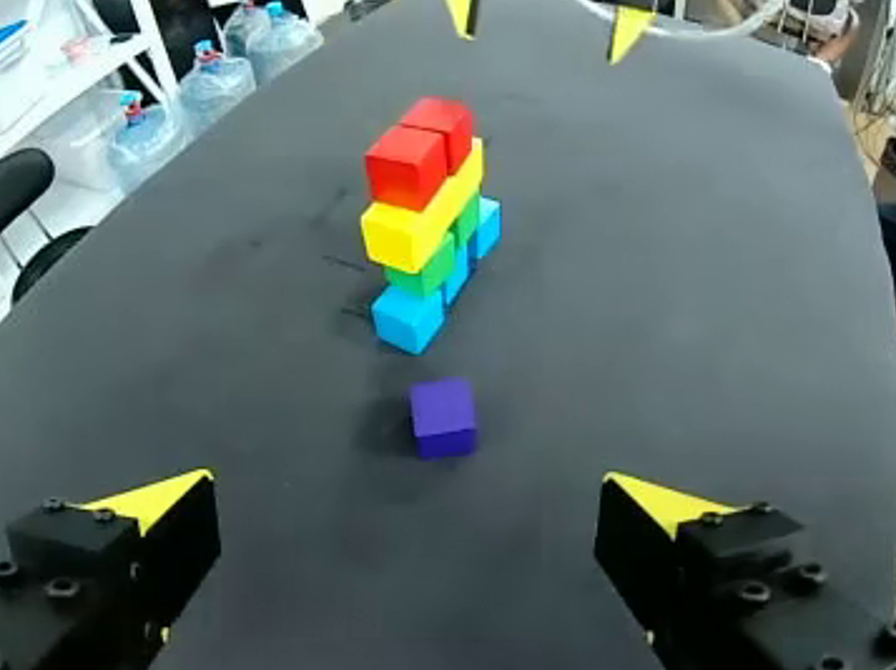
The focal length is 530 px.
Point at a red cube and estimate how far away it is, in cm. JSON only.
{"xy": [407, 164], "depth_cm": 24.7}
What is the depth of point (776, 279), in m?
0.320
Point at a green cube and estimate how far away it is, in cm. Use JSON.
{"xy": [422, 282], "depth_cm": 28.9}
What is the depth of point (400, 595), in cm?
22.2
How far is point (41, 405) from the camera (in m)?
0.312
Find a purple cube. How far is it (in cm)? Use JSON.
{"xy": [440, 402], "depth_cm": 26.0}
